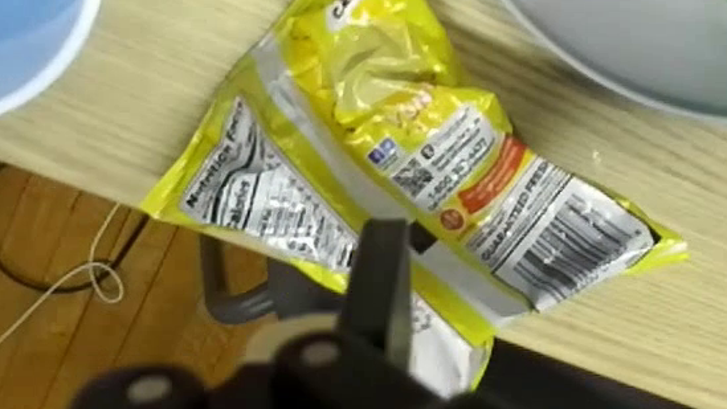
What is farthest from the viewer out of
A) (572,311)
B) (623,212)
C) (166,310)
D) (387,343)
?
(166,310)

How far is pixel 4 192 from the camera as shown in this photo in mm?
1233

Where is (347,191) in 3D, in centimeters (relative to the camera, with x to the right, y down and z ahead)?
(-0.4, -0.4, 30.6)

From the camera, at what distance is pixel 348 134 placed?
30.9 cm

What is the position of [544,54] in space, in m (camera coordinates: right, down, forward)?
(0.065, -0.053, 0.338)

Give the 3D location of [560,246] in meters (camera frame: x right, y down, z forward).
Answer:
(0.062, 0.013, 0.301)

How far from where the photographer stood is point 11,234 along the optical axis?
49.52 inches

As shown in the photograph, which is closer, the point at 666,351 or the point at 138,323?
the point at 666,351

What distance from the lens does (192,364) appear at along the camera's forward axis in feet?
4.396

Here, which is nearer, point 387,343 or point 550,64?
point 387,343

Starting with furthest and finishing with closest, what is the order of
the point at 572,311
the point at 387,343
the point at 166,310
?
the point at 166,310 > the point at 572,311 > the point at 387,343

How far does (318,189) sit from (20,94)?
0.380ft

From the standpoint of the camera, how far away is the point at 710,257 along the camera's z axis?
0.376 metres

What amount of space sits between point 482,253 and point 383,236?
6.27 inches

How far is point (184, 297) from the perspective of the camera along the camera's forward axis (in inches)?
51.18

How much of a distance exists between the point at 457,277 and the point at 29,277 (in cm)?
108.2

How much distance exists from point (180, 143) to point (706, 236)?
0.203 metres

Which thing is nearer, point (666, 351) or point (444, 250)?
point (444, 250)

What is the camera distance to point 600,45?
1.060ft

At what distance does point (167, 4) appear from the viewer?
0.336m

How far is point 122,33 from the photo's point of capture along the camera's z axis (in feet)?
1.119

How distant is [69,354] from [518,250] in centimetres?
113.0

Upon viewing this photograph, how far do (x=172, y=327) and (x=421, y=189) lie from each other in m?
1.058
